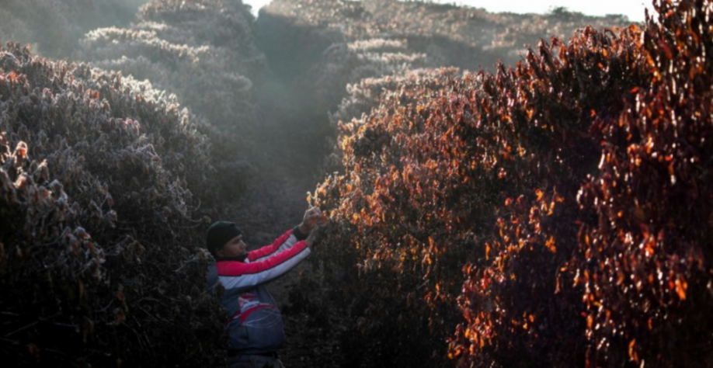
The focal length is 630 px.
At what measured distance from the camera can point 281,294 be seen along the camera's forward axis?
13641 mm

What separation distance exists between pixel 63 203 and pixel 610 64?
15.9ft

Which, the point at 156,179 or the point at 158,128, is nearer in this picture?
the point at 156,179

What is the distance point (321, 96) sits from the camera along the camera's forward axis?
27516mm

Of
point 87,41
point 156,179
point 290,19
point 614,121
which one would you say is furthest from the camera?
point 290,19

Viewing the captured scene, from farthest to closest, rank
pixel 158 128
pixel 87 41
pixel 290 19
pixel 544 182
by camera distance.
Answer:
pixel 290 19 → pixel 87 41 → pixel 158 128 → pixel 544 182

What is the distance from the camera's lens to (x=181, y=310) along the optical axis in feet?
25.1

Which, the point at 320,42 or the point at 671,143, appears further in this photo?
the point at 320,42

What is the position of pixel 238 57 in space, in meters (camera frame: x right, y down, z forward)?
(-5.88, -6.26, 31.44)

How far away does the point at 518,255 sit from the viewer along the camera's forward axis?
225 inches

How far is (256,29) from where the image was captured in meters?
41.7

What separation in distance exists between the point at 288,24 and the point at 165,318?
36.2 m

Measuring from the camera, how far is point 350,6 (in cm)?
4922

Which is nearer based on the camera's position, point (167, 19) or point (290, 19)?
point (167, 19)

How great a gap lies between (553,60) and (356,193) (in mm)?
4094

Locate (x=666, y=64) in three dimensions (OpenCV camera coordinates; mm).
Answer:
(2338, -898, 4773)

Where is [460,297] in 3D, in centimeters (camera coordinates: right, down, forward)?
(105, 115, 641)

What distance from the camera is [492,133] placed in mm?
6828

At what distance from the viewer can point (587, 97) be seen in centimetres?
580

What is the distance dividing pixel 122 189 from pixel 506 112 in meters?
4.78

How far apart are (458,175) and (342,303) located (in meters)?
4.44

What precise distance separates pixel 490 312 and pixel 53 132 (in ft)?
20.5

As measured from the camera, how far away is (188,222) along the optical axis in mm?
11047
